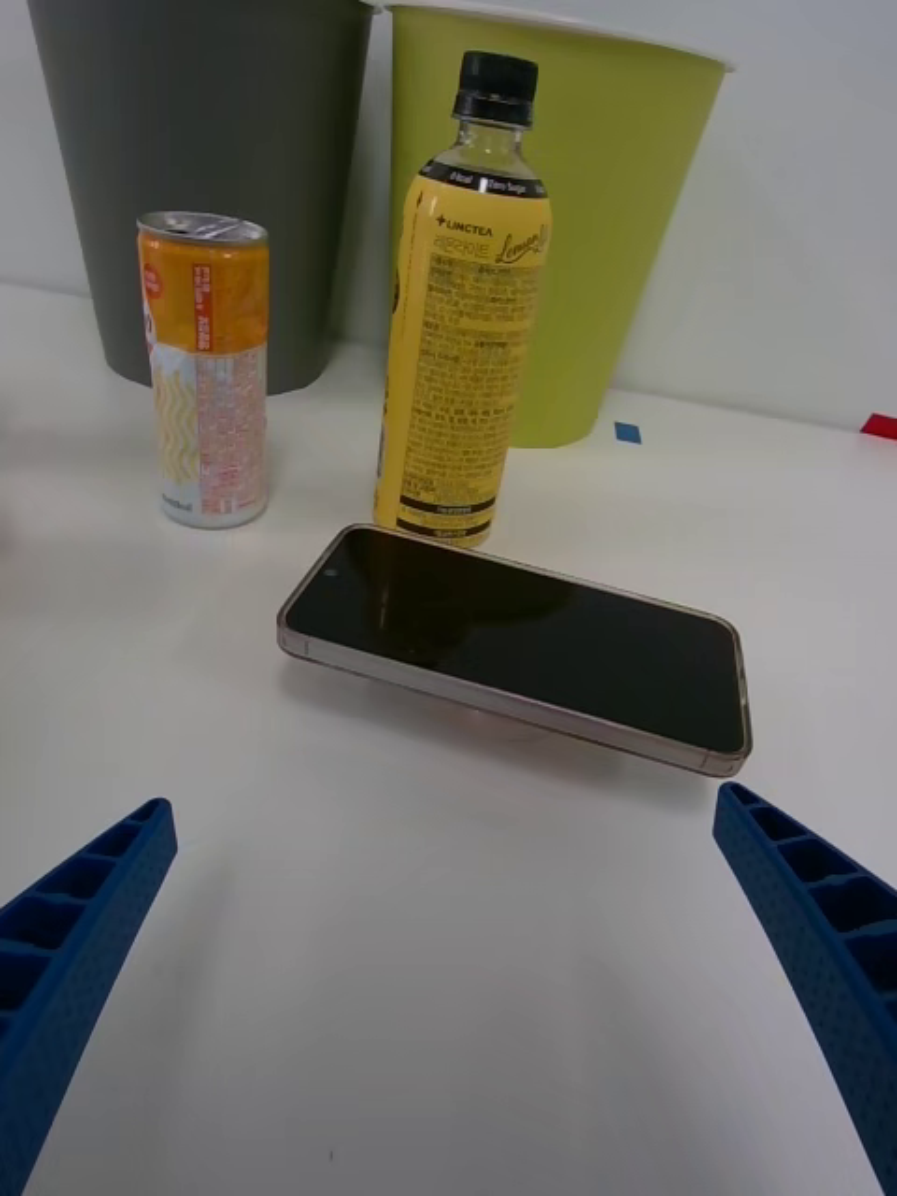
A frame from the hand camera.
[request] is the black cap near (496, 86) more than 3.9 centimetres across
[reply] No
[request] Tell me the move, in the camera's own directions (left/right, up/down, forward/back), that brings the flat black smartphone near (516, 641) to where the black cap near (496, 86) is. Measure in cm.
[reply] 0.6 centimetres left, 20.6 centimetres up and 1.1 centimetres forward
